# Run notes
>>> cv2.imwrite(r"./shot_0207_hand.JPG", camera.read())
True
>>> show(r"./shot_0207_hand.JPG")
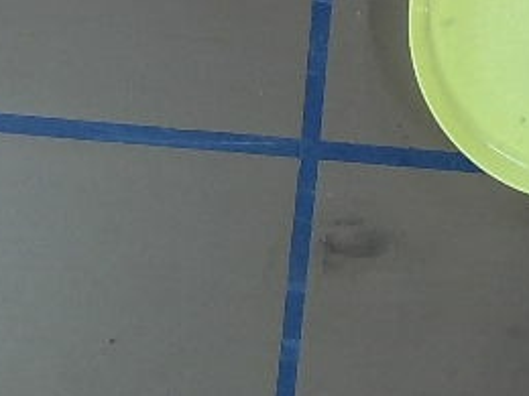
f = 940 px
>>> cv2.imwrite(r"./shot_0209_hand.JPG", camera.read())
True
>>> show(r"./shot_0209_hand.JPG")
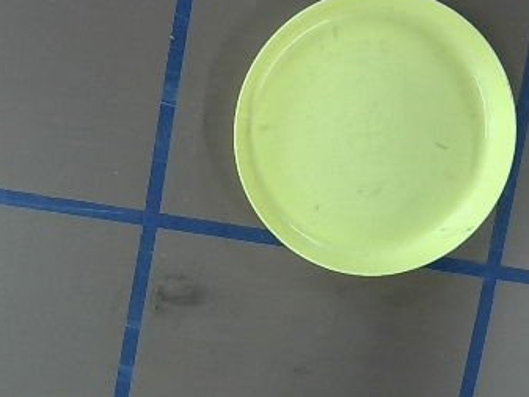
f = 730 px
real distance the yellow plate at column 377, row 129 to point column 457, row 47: 2.9 inches
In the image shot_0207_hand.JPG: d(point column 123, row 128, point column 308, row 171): 3.8 inches
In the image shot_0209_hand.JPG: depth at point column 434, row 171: 19.5 inches
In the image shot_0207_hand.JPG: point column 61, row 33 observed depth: 18.9 inches
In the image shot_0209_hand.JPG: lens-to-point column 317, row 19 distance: 18.4 inches
